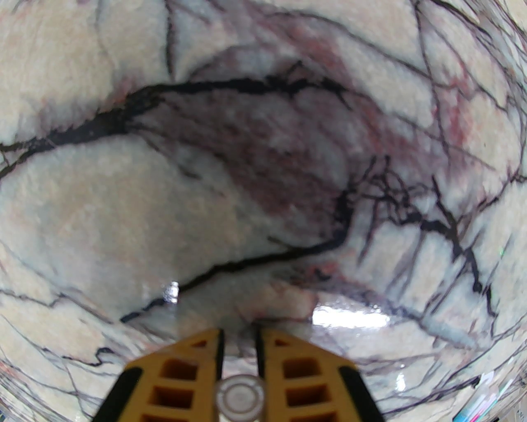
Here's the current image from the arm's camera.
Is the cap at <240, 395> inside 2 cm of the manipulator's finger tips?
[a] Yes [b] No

b

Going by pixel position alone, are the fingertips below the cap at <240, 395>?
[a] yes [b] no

b

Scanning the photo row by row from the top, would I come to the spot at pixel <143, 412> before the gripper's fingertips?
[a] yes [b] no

b

